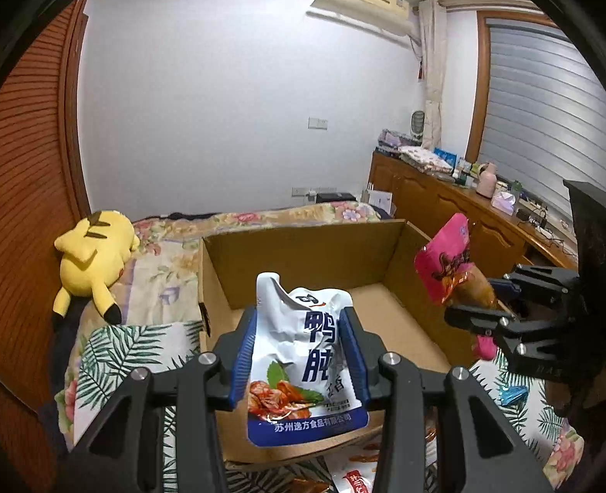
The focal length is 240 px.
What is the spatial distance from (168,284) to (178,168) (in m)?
1.23

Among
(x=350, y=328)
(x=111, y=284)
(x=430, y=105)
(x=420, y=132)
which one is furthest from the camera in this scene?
(x=420, y=132)

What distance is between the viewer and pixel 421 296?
331 millimetres

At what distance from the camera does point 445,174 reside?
4.787 feet

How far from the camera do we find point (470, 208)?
1.20 m

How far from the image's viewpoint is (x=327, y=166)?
2.02 m

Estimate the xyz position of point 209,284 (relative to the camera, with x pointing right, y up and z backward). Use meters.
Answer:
(-0.094, -0.038, -0.225)

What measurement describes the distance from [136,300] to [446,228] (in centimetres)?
78.3

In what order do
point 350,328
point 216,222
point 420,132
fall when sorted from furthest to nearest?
1. point 420,132
2. point 216,222
3. point 350,328

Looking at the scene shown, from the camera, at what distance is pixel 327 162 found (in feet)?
6.54

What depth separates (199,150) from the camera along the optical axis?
1.56m

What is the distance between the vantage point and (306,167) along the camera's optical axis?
1.96 metres

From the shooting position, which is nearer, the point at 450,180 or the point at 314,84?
the point at 450,180

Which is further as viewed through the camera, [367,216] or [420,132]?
[420,132]

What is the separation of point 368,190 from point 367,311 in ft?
6.04

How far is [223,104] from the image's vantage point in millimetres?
1430

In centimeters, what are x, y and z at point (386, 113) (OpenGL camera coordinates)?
(77.4, 124.6, -186.5)

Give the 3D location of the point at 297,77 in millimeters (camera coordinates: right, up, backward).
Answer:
(-43, 1298, -1483)

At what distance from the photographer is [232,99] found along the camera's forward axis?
143.4cm

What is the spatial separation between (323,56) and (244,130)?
887 millimetres

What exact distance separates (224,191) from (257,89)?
85.5 centimetres

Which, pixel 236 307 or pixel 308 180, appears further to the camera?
pixel 308 180

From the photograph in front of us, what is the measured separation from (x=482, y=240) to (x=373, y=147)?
1346mm
